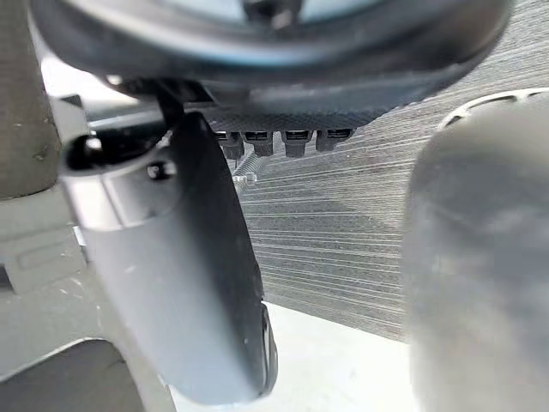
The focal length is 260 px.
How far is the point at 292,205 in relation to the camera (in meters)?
0.781

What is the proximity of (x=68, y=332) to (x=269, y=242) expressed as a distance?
27.72 inches

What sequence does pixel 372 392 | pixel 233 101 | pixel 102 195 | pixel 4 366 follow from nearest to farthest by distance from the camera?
pixel 102 195 < pixel 233 101 < pixel 4 366 < pixel 372 392

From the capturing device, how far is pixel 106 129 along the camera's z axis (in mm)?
53

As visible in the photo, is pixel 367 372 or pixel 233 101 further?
pixel 367 372

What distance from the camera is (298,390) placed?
58.9cm

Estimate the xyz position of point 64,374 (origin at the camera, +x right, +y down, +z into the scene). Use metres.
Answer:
(-0.145, 0.112, 0.174)

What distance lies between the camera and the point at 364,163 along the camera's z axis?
0.622m

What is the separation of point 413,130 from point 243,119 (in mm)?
565

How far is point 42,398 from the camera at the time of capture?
0.159m

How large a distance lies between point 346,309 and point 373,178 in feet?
1.310

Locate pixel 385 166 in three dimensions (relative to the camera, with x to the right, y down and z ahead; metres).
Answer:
(0.245, -0.098, 0.595)

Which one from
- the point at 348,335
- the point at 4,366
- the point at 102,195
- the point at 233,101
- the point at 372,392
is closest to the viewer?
the point at 102,195

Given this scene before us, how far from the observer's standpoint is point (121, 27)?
40mm

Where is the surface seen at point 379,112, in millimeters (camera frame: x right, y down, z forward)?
(29, -28, 74)

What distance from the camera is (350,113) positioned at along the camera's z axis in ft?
0.232

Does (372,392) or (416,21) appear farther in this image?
(372,392)

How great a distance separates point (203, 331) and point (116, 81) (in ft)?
0.167

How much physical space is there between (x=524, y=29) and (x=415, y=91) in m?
0.572

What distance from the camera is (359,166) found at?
0.631m

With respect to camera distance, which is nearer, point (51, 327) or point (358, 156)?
point (51, 327)

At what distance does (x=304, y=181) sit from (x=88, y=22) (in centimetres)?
70.2

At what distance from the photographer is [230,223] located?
0.199 feet
